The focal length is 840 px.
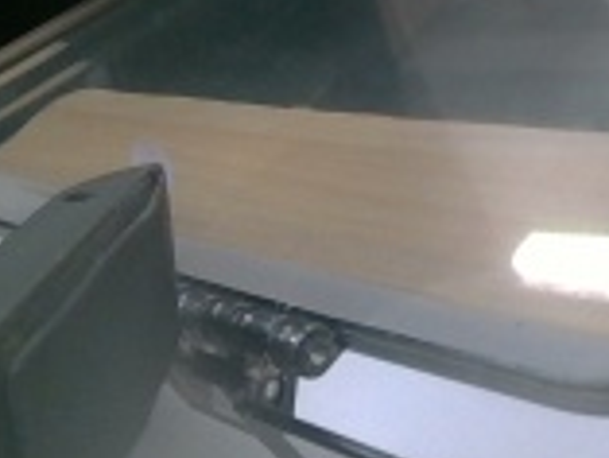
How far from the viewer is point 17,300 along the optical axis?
76mm

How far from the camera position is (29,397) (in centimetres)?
7.4

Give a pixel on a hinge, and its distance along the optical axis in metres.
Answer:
(246,335), 0.094 metres

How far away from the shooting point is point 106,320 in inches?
3.42

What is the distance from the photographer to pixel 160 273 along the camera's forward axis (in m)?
0.101

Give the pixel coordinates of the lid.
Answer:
(490, 106)

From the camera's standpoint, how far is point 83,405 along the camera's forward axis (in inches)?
3.25

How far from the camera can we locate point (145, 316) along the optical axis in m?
0.097

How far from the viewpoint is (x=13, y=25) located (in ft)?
4.510

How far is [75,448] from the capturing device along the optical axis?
82 mm
